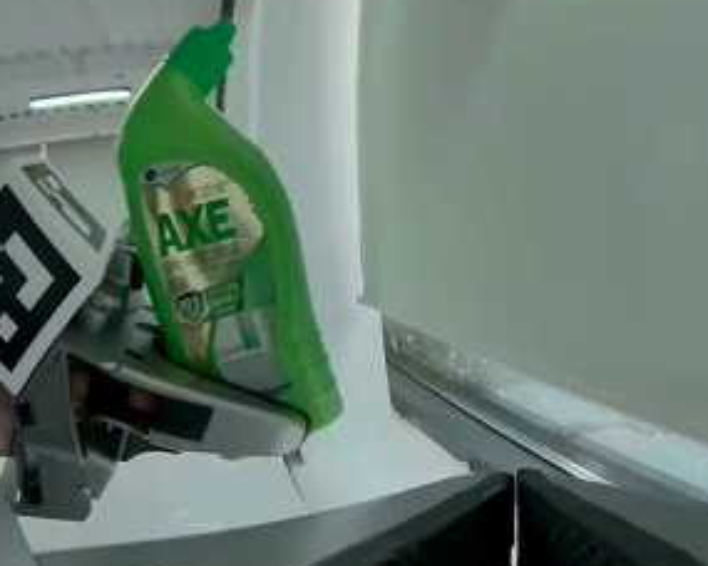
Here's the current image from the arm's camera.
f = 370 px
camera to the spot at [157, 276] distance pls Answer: Around 20.3 cm
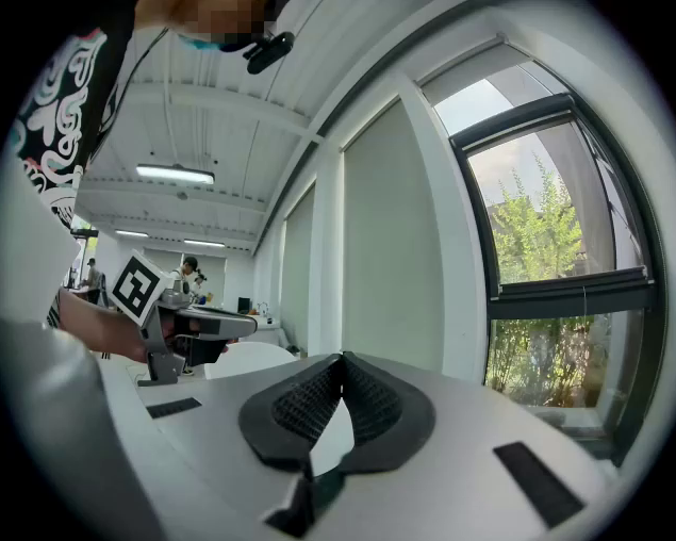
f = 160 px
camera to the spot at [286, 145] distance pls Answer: Around 184.5 cm
